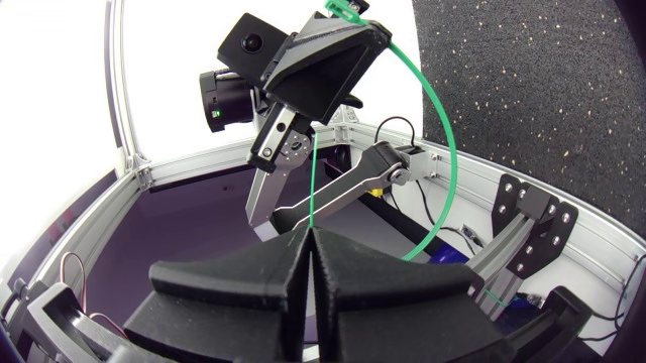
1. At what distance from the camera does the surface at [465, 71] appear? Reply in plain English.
Maybe 31.9 centimetres.
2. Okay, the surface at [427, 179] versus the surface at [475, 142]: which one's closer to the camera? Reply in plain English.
The surface at [475, 142] is the nearer one.
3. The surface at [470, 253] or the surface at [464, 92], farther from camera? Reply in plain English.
Probably the surface at [470, 253].
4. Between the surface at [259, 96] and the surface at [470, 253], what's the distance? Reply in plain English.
~50.5 centimetres
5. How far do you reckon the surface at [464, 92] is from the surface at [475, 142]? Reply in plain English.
9.5 centimetres
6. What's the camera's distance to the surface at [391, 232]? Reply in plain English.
It's roughly 175.0 centimetres from the lens.
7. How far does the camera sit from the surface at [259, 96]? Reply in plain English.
22.1 centimetres from the camera.
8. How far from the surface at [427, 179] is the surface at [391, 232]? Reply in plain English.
138.0 centimetres or so.
